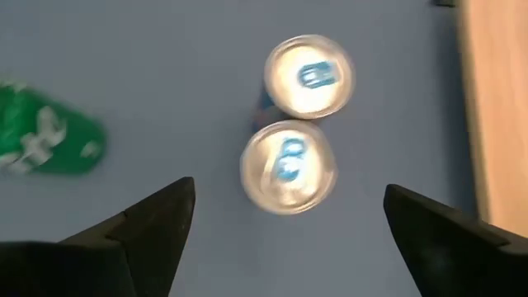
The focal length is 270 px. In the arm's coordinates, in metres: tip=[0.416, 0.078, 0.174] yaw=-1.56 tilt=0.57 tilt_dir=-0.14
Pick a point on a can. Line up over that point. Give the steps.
Can: pixel (289, 168)
Where the gripper would land: (279, 198)
Error right in the picture ≈ 0.005 m
Error up in the picture ≈ 0.016 m
Picture right, in the arm's axes = (cos(yaw), sin(yaw)) = (cos(-1.56), sin(-1.56)) = (0.011, -1.000)
Picture up, in the arm's axes = (-sin(yaw), cos(yaw)) = (1.000, 0.011)
Move = error right × picture right + error up × picture up = 0.005 × (0.011, -1.000) + 0.016 × (1.000, 0.011) = (0.016, -0.005) m
New position = tip + move = (0.416, 0.078) + (0.016, -0.005) = (0.432, 0.073) m
Distance to move = √(0.016² + (-0.005)²) = 0.017 m
Lined up before moving (within 0.02 m)? 0.017 < 0.02, so yes
